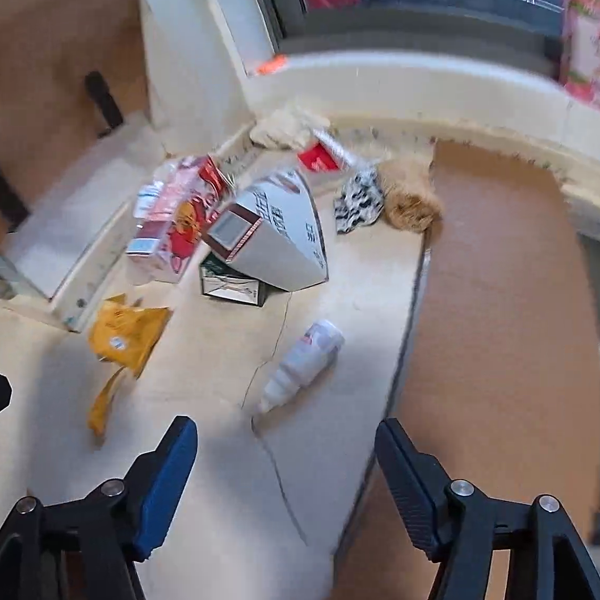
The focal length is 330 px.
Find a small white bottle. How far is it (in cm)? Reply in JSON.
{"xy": [303, 361], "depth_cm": 24.5}
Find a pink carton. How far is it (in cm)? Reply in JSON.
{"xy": [171, 219], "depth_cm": 31.9}
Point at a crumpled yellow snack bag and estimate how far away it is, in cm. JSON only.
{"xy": [128, 335], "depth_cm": 29.1}
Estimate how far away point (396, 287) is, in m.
0.281
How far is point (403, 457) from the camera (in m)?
0.091
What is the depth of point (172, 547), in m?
0.229
